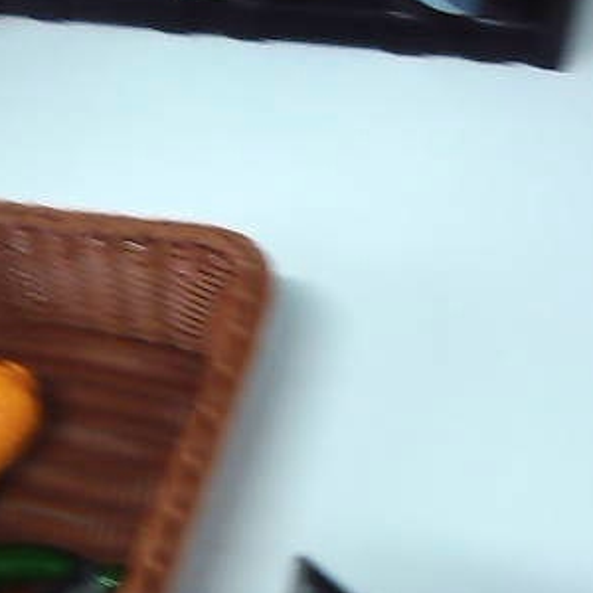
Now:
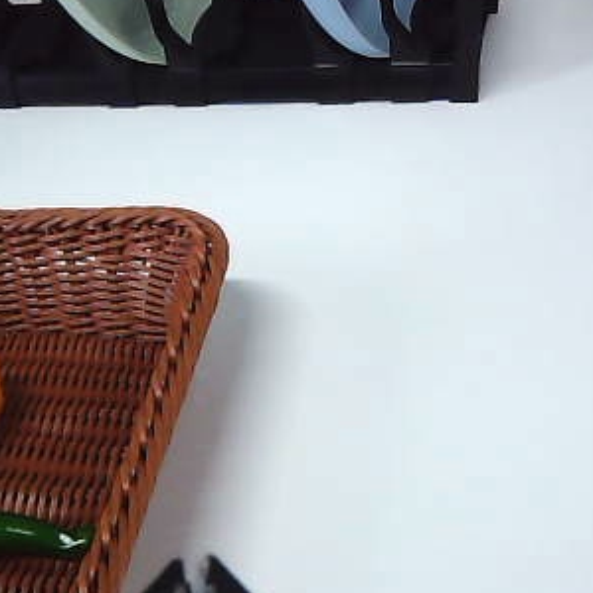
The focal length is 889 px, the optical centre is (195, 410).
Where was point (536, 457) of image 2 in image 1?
[569, 529]
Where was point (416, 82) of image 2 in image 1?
[497, 38]
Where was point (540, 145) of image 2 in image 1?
out of view
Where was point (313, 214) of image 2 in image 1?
[370, 200]
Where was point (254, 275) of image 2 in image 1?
[301, 273]
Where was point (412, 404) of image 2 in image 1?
[450, 450]
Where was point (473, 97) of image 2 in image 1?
[560, 63]
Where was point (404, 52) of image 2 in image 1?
[487, 7]
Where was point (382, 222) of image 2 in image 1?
[443, 219]
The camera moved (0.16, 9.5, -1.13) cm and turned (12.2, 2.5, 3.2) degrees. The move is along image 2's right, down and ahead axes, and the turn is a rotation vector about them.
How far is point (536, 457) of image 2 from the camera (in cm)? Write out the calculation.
Match in image 1: (569, 529)
Lens distortion: small
Without the rotation = (569, 529) rotated by (-12.2, -2.5, -3.2) degrees = (553, 705)
Disparity in y = 705 − 457 = 248 px
Pixels from centre = 705 − 410 = 295 px
Depth = (focal length × move down − pixels from centre × move ahead) / disparity = (889 × 9.5 − 295 × (-1.13)) / 248 = (8445.5 − (-333.35)) / 248 = 8778.85 / 248 = 35.4 cm
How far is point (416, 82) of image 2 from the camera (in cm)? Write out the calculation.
Match in image 1: (497, 38)
Lens distortion: small
Without the rotation = (497, 38) rotated by (-12.2, -2.5, -3.2) degrees = (422, 235)
Disparity in y = 235 − 82 = 153 px
Pixels from centre = 235 − 410 = -175 px
Depth = (focal length × move down − pixels from centre × move ahead) / disparity = (889 × 9.5 − (-175) × (-1.13)) / 153 = (8445.5 − 197.75) / 153 = 8247.75 / 153 = 53.9 cm
